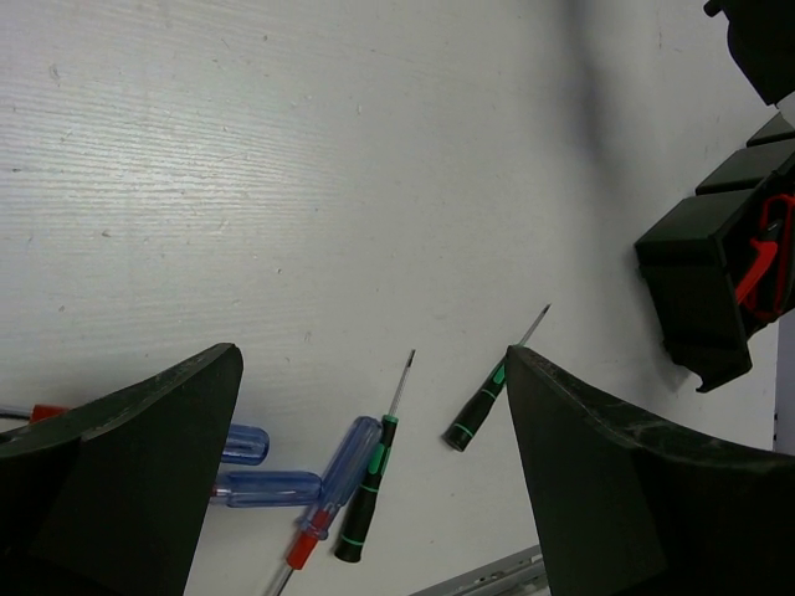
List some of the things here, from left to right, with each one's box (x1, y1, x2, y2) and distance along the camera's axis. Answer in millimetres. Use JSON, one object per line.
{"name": "blue handle screwdriver", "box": [0, 404, 270, 466], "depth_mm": 282}
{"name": "blue handle screwdriver", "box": [210, 471, 322, 508], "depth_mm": 282}
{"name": "blue handle screwdriver", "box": [266, 417, 381, 596], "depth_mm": 319}
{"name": "black green precision screwdriver", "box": [334, 349, 415, 564], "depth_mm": 325}
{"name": "black green precision screwdriver", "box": [442, 304, 550, 452], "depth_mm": 366}
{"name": "black plastic bin", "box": [635, 139, 795, 392], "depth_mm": 422}
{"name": "red handled tool", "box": [735, 220, 783, 305], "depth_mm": 419}

